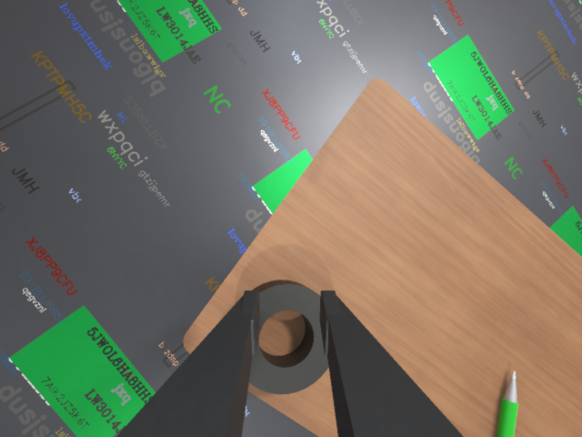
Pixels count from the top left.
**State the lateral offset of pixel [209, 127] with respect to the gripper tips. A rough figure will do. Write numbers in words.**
left: two inches

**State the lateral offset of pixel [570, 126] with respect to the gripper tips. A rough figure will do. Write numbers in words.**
right: nine inches

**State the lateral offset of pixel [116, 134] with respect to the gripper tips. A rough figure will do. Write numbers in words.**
left: four inches

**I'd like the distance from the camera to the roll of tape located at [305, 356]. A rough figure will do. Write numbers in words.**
eight inches

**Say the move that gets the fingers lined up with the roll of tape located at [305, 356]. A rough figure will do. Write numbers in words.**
right: zero inches / down: two inches

